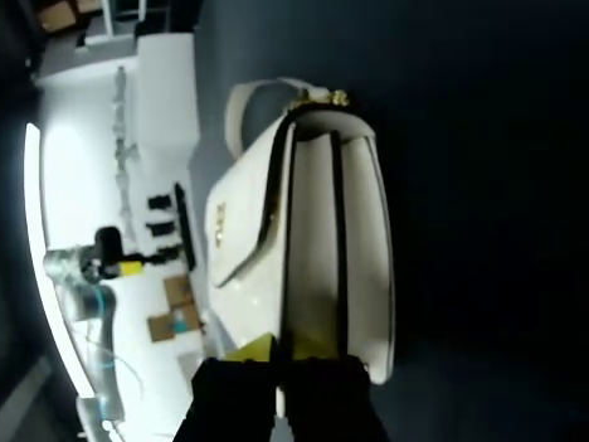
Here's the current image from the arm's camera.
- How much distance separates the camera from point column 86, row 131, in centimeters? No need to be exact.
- Approx. 227 centimeters
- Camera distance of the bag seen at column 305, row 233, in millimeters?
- Approx. 110 millimeters
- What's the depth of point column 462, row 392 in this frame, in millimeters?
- Approx. 87 millimeters
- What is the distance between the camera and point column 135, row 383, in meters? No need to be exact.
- Approx. 2.37 meters
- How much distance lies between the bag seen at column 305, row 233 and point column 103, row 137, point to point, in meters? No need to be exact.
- Approx. 3.27 meters
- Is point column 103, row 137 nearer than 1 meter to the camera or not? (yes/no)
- No
